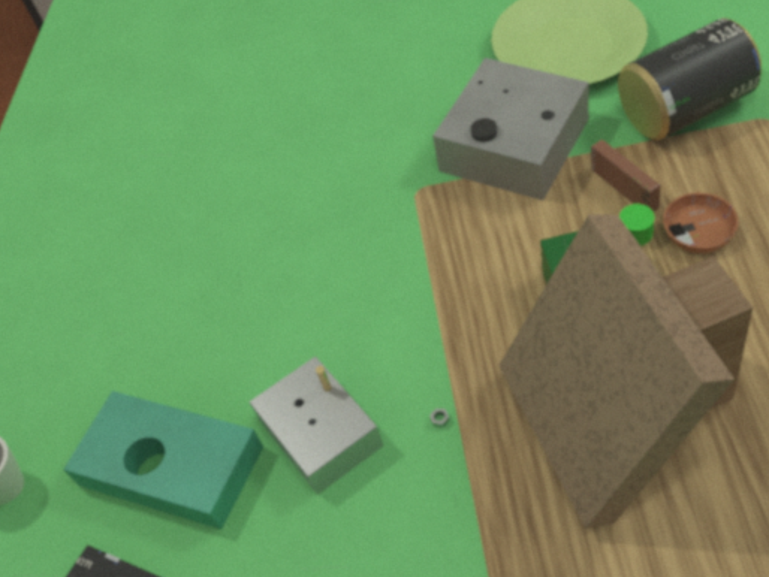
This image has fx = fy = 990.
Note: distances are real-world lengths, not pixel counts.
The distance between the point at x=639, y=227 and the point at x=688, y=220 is 5.3 cm.
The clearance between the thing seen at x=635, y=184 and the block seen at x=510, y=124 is 2.6 cm.
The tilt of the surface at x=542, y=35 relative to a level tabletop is 1 degree.
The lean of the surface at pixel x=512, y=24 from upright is 66 degrees.
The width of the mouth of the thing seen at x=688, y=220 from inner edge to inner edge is 5.8 cm.
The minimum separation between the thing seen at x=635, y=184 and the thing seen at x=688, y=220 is 0.9 cm.
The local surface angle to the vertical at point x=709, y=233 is 90 degrees.
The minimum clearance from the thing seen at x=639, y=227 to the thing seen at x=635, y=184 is 0.7 cm.
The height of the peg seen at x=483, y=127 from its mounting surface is 0.7 cm.
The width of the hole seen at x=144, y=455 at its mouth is 3.2 cm.
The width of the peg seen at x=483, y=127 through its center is 2.4 cm.
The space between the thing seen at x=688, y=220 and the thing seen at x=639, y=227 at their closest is 0.8 cm.
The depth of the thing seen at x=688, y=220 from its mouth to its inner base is 1.1 cm.
